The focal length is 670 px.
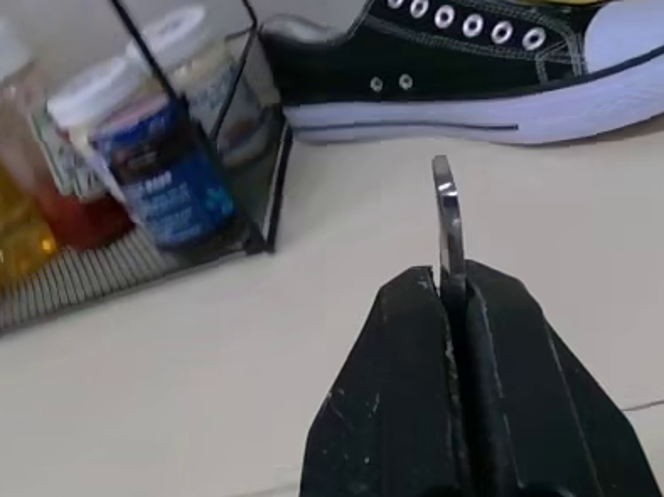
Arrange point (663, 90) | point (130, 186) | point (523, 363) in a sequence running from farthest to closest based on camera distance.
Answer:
1. point (130, 186)
2. point (663, 90)
3. point (523, 363)

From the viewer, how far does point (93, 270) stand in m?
0.436

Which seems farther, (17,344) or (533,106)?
(17,344)

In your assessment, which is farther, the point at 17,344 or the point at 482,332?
the point at 17,344

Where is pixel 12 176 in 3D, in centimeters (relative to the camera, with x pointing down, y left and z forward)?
(-4.7, 20.5, 43.5)

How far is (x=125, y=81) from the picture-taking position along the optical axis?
39.3 centimetres

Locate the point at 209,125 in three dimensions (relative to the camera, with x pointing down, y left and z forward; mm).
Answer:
(-78, 77, 423)

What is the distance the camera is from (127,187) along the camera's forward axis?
0.366 metres

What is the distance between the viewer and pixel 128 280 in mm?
405

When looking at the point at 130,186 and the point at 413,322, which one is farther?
the point at 130,186

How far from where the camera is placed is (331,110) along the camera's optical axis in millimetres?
417

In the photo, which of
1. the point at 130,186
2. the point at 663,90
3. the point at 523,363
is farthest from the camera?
the point at 130,186

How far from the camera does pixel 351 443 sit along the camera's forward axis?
0.215 ft

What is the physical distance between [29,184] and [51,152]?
31 millimetres

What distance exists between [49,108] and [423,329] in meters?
0.384

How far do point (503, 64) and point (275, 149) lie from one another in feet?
0.588

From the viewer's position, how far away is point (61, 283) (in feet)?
1.438

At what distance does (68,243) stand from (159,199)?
127 millimetres

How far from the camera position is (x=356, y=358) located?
7.7 cm

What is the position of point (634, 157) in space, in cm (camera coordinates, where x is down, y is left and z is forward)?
(-4.2, -14.1, 29.7)

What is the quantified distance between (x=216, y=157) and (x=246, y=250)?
0.179ft

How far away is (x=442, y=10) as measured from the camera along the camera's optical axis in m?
0.349

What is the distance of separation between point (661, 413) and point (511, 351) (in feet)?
0.508
